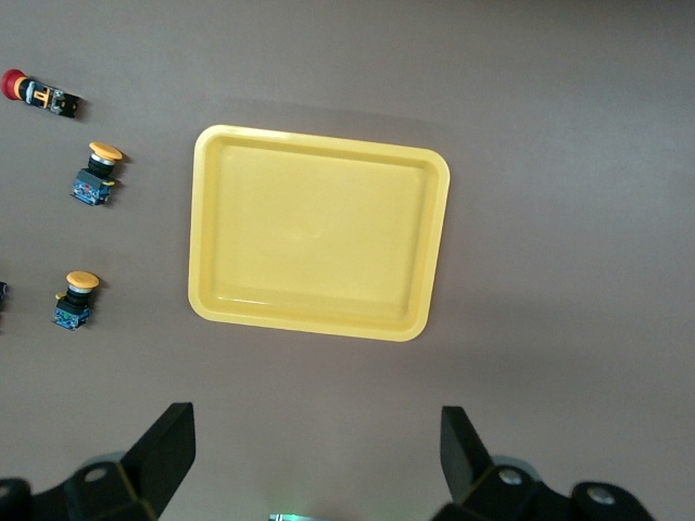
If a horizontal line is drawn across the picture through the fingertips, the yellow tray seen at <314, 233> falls above it.
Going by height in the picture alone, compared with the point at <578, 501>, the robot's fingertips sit higher.
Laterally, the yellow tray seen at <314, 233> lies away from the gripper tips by 3.6 centimetres left.
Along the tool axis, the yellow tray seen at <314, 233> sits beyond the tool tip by 43.7 centimetres.
